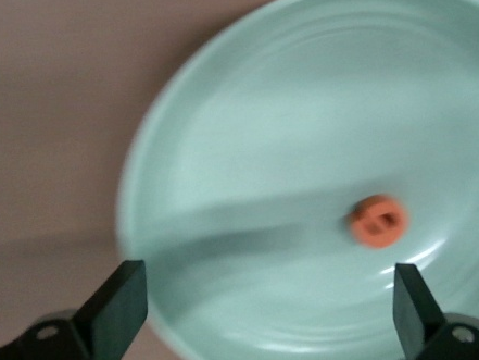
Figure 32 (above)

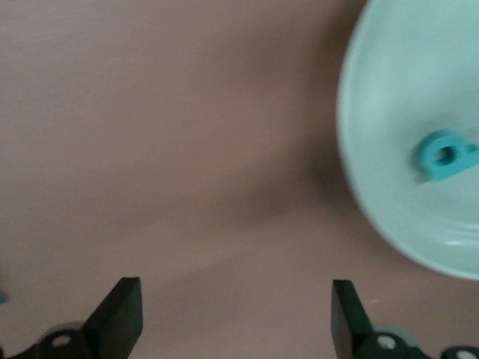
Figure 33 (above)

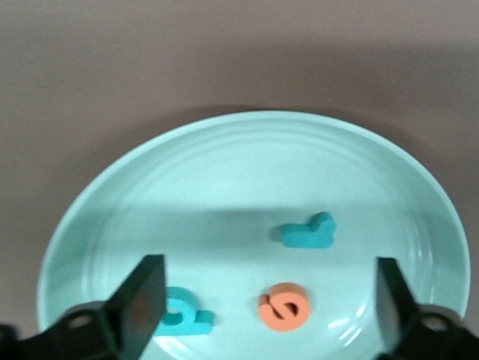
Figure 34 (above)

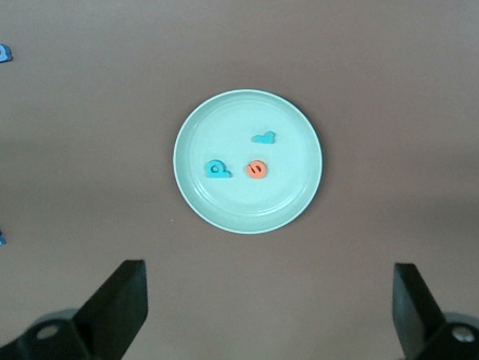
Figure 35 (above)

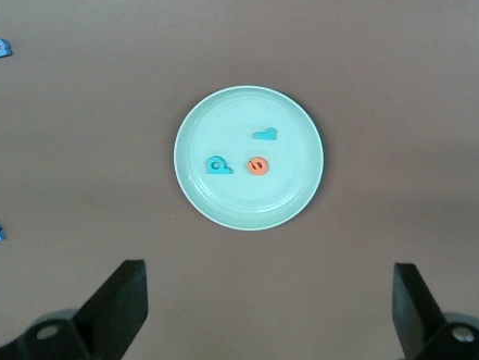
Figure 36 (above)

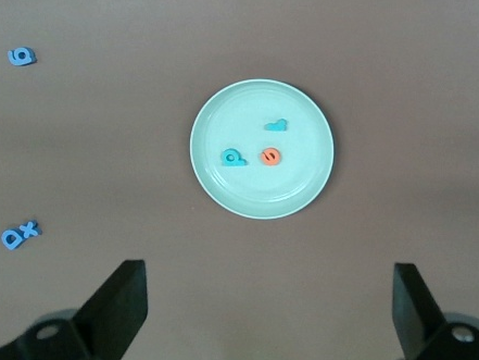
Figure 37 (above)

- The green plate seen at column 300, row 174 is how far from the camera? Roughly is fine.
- 60 centimetres
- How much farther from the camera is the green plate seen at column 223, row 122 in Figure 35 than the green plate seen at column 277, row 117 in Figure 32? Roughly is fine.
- 39 centimetres
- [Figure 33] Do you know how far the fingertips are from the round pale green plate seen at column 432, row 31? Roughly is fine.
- 15 centimetres
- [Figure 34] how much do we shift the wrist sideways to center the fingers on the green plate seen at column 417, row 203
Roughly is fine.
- Right 7 centimetres
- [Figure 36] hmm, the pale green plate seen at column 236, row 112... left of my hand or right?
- Left
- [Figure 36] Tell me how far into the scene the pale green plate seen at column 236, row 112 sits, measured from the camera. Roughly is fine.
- 56 centimetres
